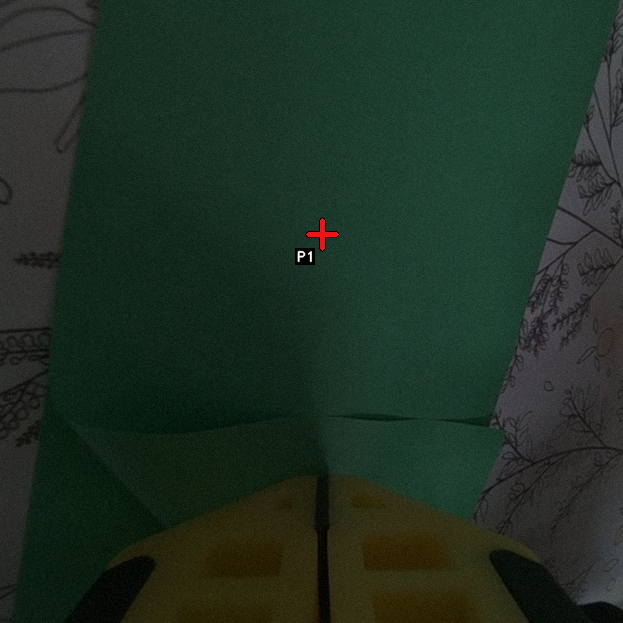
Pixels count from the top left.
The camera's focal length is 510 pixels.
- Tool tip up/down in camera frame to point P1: Up
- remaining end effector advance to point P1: 0.010 meters
